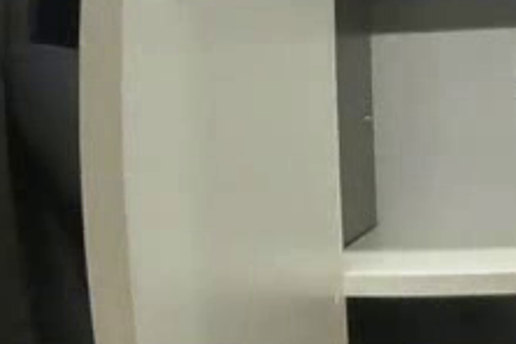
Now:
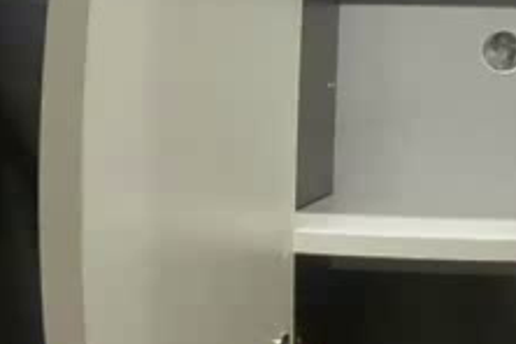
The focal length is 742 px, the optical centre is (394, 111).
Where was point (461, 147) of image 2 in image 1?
[503, 170]
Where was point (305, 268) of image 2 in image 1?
[357, 310]
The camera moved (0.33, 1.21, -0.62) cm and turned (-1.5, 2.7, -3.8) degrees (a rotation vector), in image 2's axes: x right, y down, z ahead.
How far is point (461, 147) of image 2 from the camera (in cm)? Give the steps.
Same point in image 1: (503, 170)
Lens distortion: too large to triangulate
Estimated depth ≈ 70.7 cm
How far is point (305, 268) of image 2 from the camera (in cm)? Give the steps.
Same point in image 1: (357, 310)
Lens distortion: too large to triangulate
Estimated depth ≈ 47.9 cm
